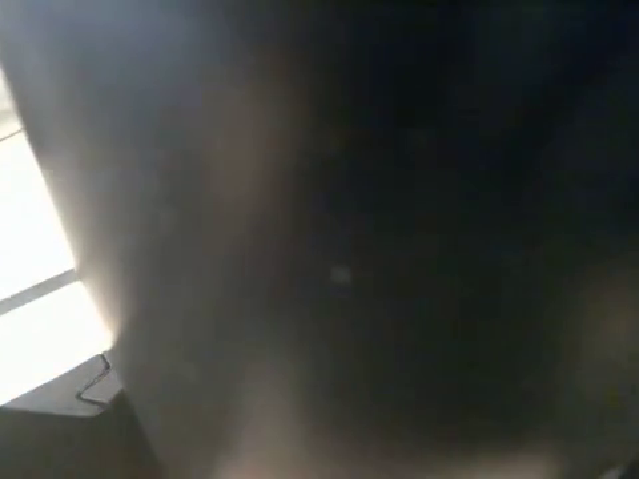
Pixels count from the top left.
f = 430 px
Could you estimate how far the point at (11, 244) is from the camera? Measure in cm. 136.8 cm
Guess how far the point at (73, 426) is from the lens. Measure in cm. 4.8 cm
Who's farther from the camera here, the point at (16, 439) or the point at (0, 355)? the point at (0, 355)
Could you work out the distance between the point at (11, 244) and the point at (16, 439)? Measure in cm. 167.3 cm
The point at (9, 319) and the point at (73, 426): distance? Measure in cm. 141.5 cm
